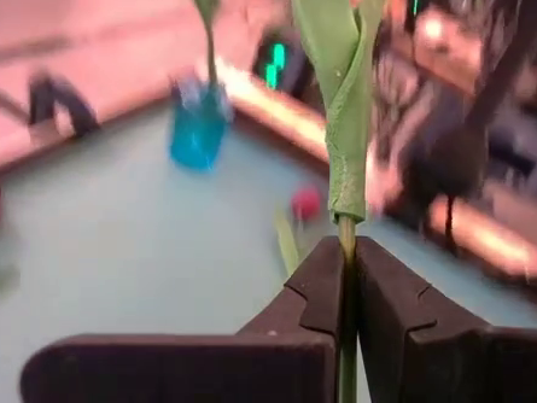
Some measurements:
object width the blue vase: 6.3 cm
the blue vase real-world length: 10.5 cm
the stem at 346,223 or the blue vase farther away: The blue vase
